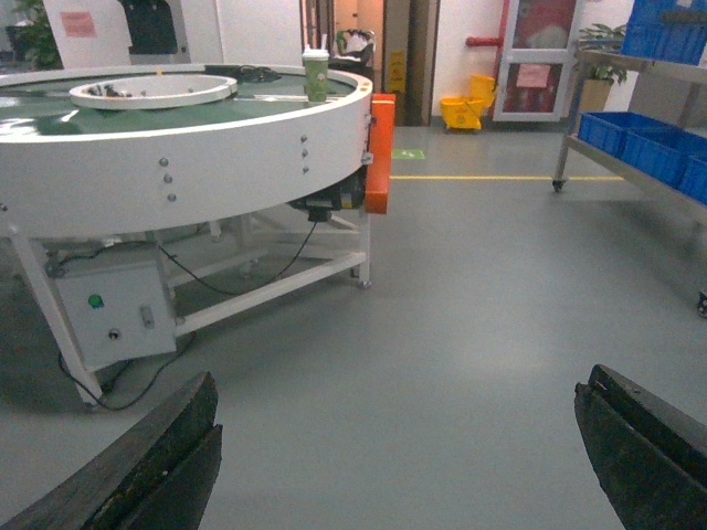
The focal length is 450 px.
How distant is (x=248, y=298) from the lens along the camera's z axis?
5.394 ft

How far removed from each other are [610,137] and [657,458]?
2.904 metres

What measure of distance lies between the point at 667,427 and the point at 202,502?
9.9 centimetres

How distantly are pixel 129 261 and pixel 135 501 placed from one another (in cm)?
132.3

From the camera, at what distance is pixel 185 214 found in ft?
3.755

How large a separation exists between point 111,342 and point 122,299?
152 mm

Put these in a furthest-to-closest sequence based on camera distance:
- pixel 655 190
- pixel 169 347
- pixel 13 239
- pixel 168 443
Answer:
pixel 655 190, pixel 169 347, pixel 13 239, pixel 168 443

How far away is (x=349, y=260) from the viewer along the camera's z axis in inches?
75.69

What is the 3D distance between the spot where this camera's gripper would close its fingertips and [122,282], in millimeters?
1326

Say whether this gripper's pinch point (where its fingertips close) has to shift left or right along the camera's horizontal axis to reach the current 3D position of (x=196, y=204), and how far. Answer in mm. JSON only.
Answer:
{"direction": "left", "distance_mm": 440}

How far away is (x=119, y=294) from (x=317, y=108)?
0.781m

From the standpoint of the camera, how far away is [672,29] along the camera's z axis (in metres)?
2.189

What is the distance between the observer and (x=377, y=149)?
1.635 metres

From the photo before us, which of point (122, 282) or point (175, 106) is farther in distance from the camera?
point (175, 106)

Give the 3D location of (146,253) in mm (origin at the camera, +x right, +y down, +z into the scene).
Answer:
(-625, -66, 1279)

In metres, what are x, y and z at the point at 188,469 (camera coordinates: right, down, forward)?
(-0.034, 0.038, 0.087)

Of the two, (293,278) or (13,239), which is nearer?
(13,239)

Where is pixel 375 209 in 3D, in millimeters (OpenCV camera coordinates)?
(40, -250, 1662)

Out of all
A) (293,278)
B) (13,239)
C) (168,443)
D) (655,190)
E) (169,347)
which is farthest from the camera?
(655,190)

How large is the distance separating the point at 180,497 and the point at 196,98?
5.645ft

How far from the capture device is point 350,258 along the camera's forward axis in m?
1.925

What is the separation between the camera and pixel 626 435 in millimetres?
84

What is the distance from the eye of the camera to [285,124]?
1.204m

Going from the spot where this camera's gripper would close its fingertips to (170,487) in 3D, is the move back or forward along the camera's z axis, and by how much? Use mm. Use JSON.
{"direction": "back", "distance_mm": 20}

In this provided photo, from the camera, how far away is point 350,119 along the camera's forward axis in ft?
4.709

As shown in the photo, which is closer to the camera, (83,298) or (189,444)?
(189,444)

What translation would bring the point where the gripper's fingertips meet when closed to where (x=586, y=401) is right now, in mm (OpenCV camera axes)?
(51, 11, 20)
